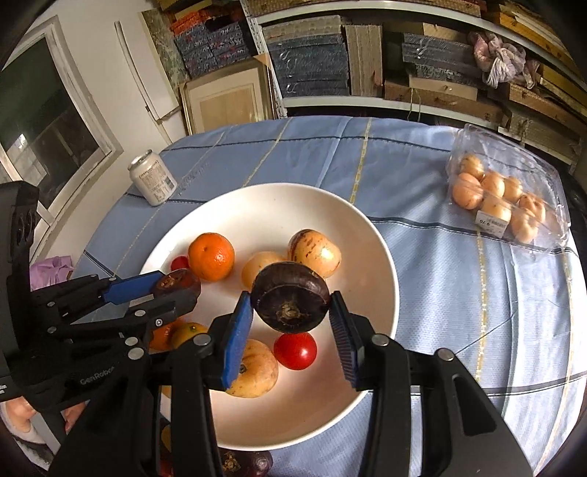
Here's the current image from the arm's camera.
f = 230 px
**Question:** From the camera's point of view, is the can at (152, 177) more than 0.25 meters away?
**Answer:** Yes

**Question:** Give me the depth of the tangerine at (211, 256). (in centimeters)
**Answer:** Approximately 19.3 centimeters.

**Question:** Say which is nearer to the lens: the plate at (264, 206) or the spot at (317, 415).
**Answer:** The spot at (317, 415) is the nearer one.

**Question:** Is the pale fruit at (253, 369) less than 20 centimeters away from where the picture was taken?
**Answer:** Yes

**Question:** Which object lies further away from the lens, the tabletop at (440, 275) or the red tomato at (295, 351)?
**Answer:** The tabletop is the more distant one.

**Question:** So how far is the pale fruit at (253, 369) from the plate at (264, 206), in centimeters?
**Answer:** I get 17.3 centimeters.

